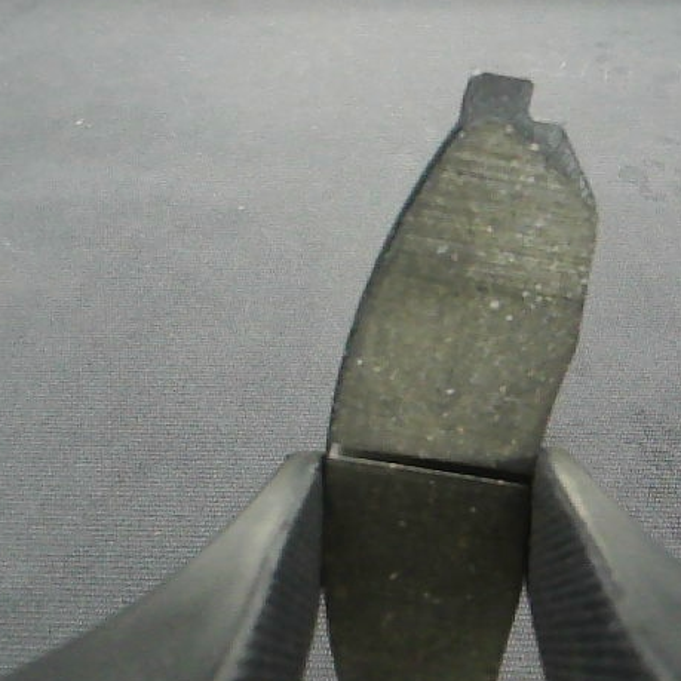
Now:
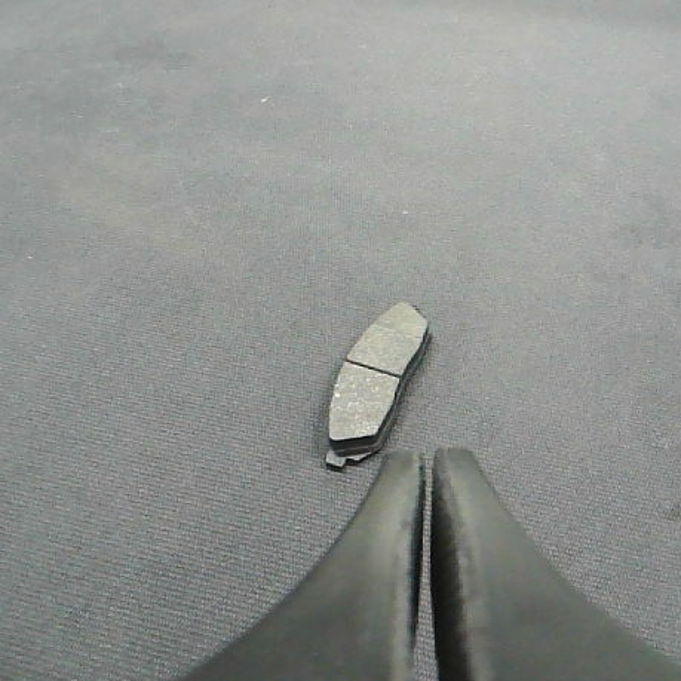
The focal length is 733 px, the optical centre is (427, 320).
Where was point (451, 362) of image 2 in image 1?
[304, 342]
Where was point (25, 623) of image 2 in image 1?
out of view
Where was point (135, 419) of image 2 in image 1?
out of view
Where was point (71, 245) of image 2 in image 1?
out of view
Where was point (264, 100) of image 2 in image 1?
[80, 122]
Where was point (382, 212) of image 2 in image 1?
[216, 212]
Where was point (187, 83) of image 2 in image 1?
out of view
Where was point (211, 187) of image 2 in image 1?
[29, 215]
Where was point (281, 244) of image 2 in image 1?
[111, 258]
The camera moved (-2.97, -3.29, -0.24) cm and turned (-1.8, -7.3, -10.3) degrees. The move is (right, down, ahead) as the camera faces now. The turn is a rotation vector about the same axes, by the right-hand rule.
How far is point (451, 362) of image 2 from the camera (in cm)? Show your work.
Match in image 1: (304, 342)
Lens distortion: small
Corrected for the turn = (304, 342) rotated by (1.8, 7.3, 10.3) degrees = (398, 305)
Disparity in y = 305 - 362 = -57 px
Pixels from centre = 305 - 320 = -15 px
Depth = (focal length * move down - pixels from centre * move ahead) / disparity = (733 * (-3.29) - (-15) * (-0.24)) / (-57) = (-2411.57 - 3.6) / (-57) = -2415.17 / (-57) = 42.4 cm
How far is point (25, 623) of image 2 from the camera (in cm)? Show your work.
Match in image 1: out of view, so can't triangulate
Depth ≈ 31.0 cm
